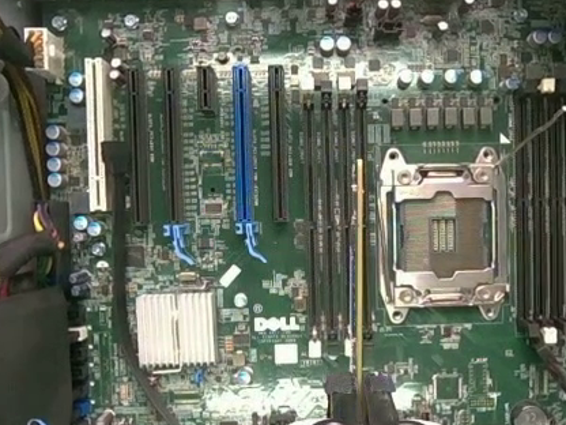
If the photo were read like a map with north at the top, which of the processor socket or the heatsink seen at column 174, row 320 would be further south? The heatsink
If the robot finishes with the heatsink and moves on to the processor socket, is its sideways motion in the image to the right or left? Right
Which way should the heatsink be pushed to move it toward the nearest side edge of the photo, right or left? Left
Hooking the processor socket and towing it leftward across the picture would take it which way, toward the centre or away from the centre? Toward the centre
